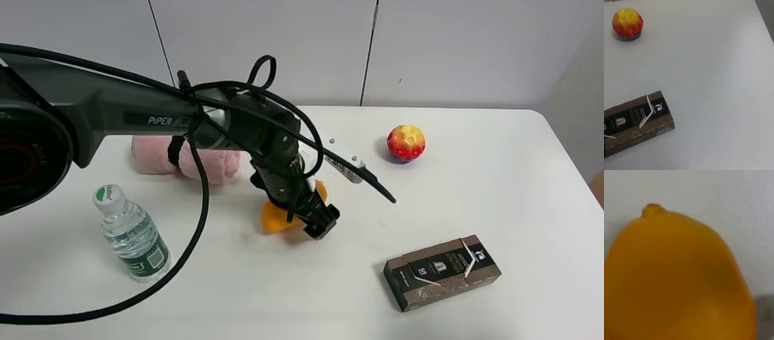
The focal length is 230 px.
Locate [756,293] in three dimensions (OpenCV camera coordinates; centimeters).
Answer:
(3.8, 2.2, 13.5)

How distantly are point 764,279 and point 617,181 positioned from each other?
0.325ft

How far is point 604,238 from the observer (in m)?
0.133

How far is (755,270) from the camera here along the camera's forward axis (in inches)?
5.29

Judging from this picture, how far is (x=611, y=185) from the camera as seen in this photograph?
0.431ft

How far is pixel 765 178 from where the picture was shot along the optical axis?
13.1cm

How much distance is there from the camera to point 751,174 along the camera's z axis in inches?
5.14

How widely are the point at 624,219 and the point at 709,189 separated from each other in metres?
0.051

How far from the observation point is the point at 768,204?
132mm

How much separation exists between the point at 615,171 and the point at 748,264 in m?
0.091

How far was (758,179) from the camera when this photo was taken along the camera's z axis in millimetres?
131

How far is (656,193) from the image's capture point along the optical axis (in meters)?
0.132

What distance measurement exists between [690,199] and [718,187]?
0.016m

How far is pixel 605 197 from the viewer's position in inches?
5.18

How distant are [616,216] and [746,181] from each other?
75mm

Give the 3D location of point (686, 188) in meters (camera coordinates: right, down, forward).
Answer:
(-0.001, -0.037, 0.131)

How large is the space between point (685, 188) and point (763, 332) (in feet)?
0.302

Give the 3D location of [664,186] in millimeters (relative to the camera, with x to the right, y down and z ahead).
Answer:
(-14, -38, 132)
